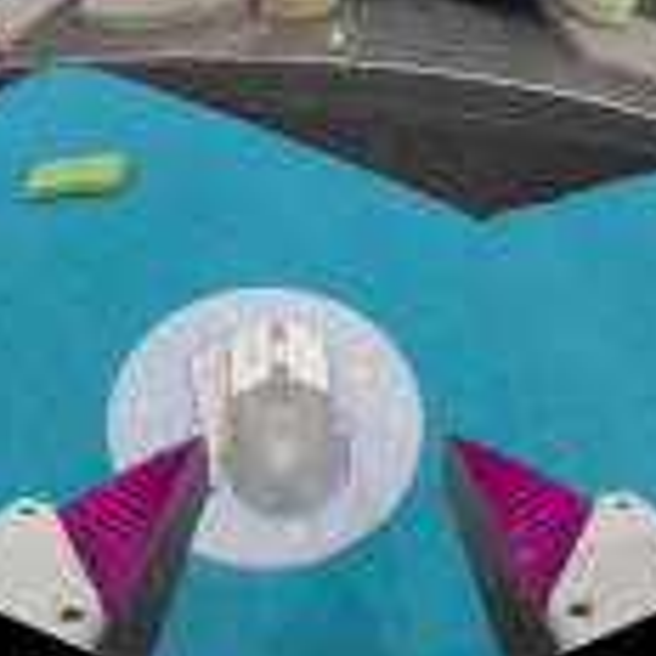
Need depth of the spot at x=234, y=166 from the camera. 18.6 in
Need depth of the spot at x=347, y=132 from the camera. 28.8 in
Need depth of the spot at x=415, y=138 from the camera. 28.5 in
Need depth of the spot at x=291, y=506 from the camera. 10.2 in
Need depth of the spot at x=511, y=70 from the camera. 26.0 in
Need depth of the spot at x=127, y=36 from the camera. 27.8 in
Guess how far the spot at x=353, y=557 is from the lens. 10.2 in
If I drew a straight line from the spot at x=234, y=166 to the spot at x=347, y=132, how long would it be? 12.7 in
